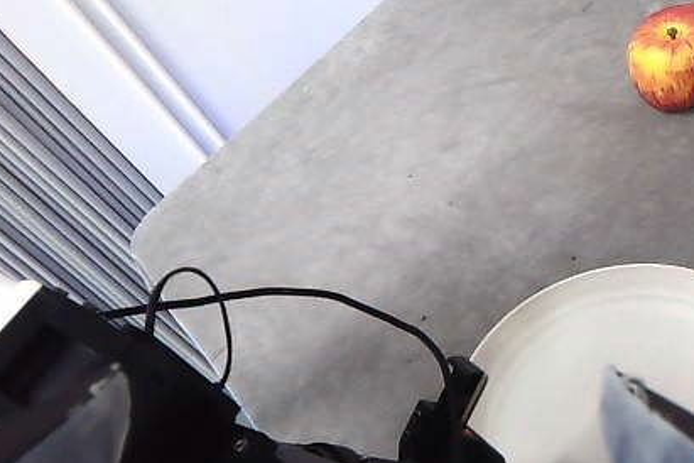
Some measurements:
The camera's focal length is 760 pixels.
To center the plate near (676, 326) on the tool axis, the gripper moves 18.2 cm right and 14.7 cm down.
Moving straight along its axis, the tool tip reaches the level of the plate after 30.0 cm.
